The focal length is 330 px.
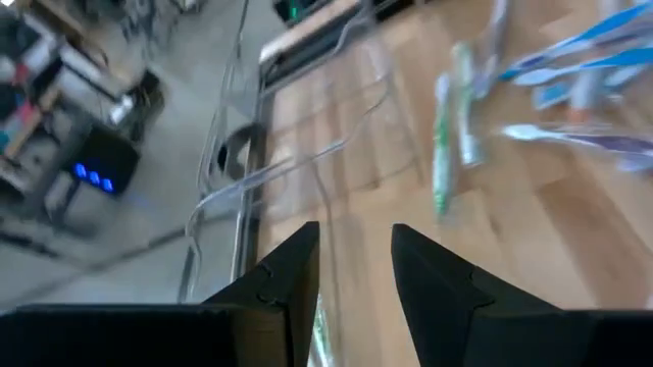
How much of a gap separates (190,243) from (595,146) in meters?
2.328

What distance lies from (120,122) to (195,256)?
261.7 centimetres

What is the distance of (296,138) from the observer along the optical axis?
1.745 feet

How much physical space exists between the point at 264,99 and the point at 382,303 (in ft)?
1.502

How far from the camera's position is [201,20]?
4.802m

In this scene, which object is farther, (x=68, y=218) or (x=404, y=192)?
(x=68, y=218)

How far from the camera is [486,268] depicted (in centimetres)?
28.0

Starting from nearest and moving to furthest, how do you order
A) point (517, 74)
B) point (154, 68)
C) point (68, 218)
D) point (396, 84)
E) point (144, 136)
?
point (517, 74), point (396, 84), point (68, 218), point (144, 136), point (154, 68)

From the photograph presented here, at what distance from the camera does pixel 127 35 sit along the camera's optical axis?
5.156 meters

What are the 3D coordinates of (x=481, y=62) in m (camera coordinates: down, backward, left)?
(-0.149, -0.394, -0.183)

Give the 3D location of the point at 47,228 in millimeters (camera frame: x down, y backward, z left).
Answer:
(411, -3151, 2715)

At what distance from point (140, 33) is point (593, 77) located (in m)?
6.385

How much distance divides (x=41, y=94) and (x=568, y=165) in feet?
14.298

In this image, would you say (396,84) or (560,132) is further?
(396,84)

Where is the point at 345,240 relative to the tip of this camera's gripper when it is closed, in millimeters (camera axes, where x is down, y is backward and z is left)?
(42, -267, -9)

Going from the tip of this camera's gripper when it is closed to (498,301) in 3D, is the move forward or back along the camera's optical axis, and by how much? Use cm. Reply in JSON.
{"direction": "back", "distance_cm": 5.0}

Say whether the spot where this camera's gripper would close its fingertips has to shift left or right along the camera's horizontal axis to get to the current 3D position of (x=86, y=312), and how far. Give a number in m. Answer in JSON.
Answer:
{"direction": "left", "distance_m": 0.036}

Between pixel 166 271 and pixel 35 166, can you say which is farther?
pixel 35 166

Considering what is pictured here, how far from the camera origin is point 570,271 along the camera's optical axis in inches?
9.72

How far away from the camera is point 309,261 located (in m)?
0.078

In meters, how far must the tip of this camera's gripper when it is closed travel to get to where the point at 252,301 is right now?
0.056

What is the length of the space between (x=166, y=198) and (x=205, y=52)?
7.207 ft

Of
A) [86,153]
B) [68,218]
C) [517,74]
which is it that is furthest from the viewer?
[68,218]

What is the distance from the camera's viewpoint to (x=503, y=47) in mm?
395

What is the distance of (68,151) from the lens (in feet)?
9.653

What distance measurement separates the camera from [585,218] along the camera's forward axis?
0.851 ft

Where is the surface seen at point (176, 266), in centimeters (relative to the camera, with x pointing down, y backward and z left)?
(53.5, -219.0, 101.8)
